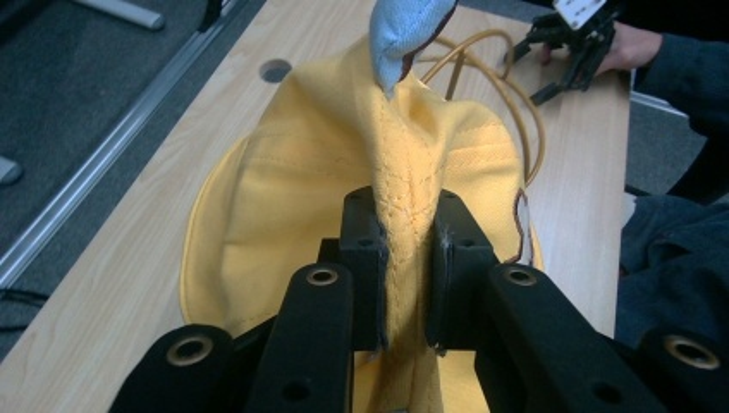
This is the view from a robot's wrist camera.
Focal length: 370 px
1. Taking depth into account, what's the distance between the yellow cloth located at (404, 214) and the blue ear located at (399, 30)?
4.5 centimetres
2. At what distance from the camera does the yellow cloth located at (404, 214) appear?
9.0 centimetres
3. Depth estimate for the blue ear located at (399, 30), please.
9.2 centimetres
